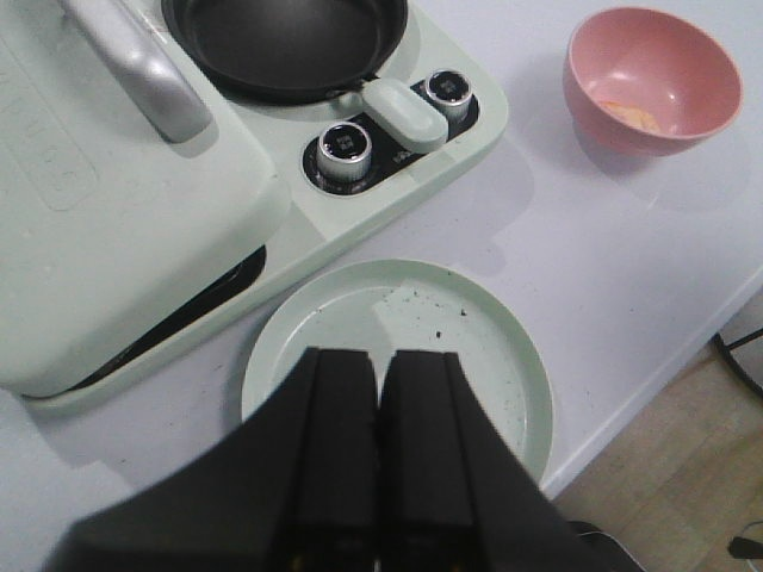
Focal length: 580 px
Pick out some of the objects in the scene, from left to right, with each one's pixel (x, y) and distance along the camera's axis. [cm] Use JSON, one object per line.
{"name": "toy kitchen stove", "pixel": [149, 203], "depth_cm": 27.1}
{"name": "black frying pan", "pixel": [277, 51], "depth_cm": 41.1}
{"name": "light green plate", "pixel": [382, 308], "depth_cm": 38.7}
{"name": "pink bowl", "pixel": [637, 81], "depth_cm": 49.3}

